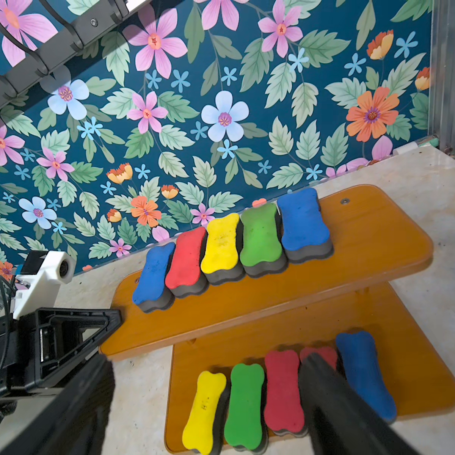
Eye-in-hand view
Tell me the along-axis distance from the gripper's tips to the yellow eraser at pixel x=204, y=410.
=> About 9.6 cm.
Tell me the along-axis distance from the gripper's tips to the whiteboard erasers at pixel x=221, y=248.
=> About 13.7 cm.
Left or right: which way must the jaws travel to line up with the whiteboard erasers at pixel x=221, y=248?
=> Right.
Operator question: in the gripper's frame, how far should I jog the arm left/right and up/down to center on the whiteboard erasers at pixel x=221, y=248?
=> Right by 1.9 cm / down by 3.7 cm.
